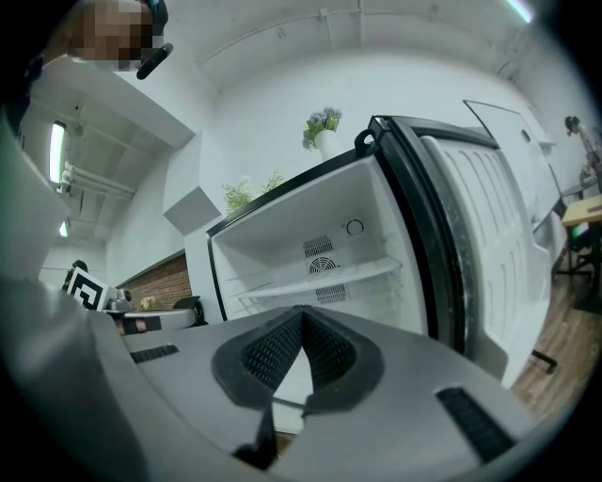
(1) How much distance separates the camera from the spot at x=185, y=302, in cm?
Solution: 64.2
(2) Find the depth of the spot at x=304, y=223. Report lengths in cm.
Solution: 33.6
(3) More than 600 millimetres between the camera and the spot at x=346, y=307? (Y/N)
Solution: N
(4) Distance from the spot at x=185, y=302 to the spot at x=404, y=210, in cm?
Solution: 101.1
